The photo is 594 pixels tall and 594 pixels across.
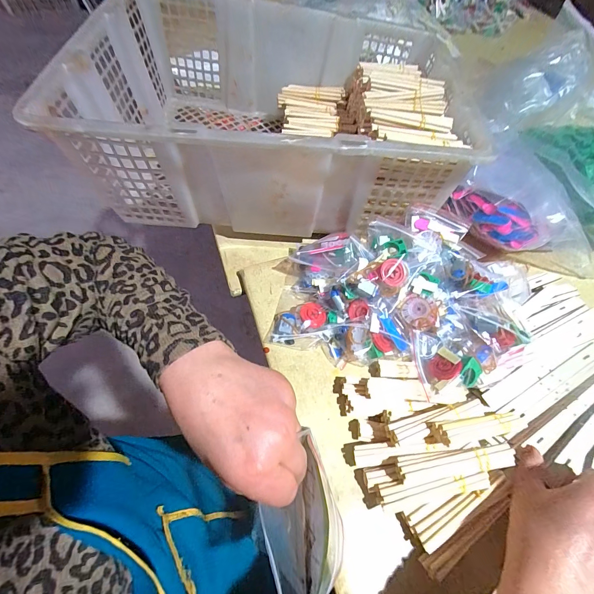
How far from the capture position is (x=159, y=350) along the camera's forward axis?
24.9 cm

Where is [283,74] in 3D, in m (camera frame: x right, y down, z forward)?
(-0.028, -0.453, 0.625)

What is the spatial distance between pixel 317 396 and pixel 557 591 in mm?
228

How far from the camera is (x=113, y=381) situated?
1.072m

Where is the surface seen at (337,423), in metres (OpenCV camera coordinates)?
(0.045, 0.139, 0.344)

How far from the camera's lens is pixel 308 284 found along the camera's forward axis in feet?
1.336

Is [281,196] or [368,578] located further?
[281,196]

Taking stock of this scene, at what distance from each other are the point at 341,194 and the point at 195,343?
24.7 cm

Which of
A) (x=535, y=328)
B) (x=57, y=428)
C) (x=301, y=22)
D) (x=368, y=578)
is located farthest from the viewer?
(x=301, y=22)

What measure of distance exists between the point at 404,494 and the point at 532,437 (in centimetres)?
15.6

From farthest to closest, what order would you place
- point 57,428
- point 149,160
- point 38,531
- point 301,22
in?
point 301,22 > point 149,160 > point 57,428 > point 38,531

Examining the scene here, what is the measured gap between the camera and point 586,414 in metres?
0.335

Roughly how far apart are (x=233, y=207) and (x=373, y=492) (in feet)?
1.193

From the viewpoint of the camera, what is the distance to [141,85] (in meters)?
0.496

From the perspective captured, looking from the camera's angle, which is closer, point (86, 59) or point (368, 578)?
point (368, 578)

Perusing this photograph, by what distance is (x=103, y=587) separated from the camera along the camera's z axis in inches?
9.32

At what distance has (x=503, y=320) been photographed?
13.81 inches

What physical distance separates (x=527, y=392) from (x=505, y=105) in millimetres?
505

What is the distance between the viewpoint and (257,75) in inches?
23.62

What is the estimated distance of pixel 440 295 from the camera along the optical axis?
0.376 meters

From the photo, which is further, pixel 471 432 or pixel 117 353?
pixel 117 353

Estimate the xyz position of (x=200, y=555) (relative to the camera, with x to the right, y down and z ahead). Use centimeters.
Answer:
(-11.3, 30.3, 37.5)

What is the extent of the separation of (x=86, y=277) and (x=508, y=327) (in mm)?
440
